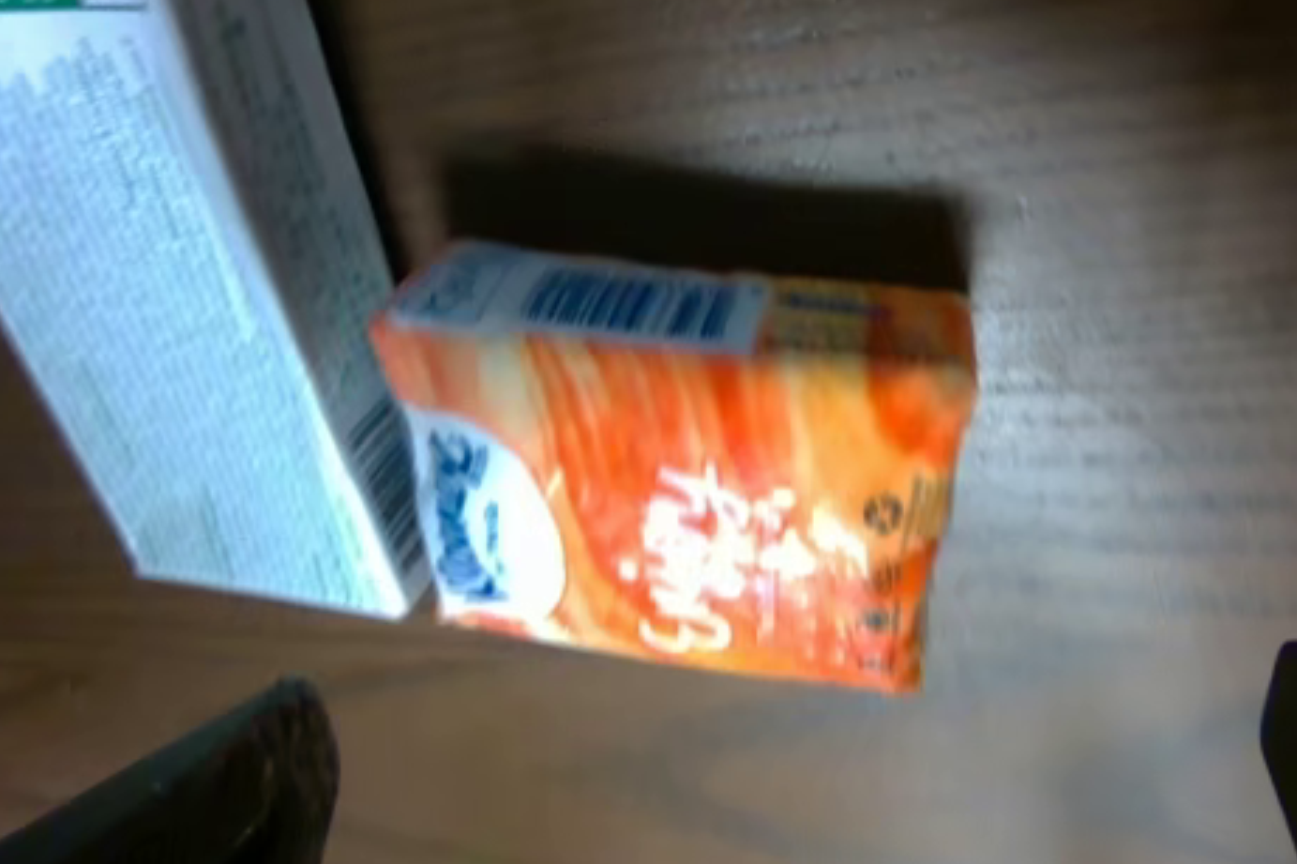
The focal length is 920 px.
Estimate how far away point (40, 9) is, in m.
0.091
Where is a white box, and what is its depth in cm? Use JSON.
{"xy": [119, 113], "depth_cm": 9.5}
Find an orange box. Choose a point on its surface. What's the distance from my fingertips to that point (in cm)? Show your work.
Where the fingertips would meet: pixel (780, 742), depth ≈ 9.5 cm
Orange box: pixel (687, 429), depth ≈ 10.8 cm
Forward = object depth − fingertip depth = 10.8 − 9.5 = 1.3 cm
Right of the fingertips ≈ -1.1 cm
Down from the fingertips ≈ -3.2 cm
Straight-line distance = √(forward² + right² + down²) = √(1.3² + (-1.1)² + (-3.2)²) = 3.6 cm
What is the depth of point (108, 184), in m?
0.101
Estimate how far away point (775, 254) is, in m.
0.125
